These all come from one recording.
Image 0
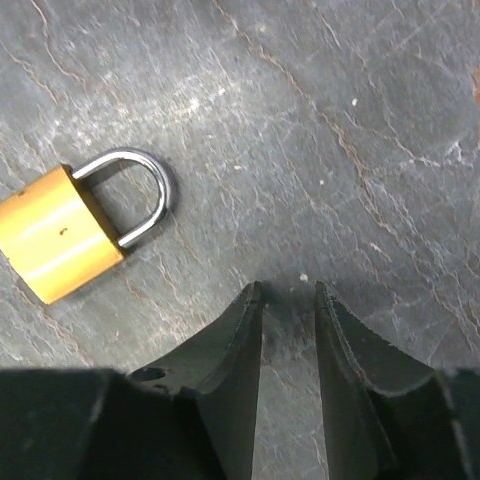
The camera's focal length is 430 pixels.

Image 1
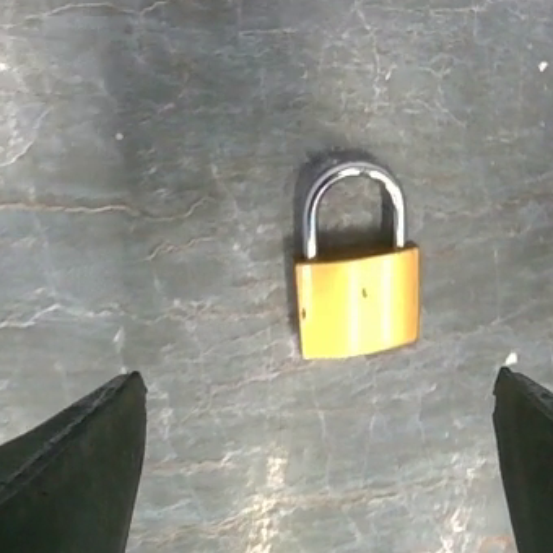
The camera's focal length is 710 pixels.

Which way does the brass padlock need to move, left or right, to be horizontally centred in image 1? Left.
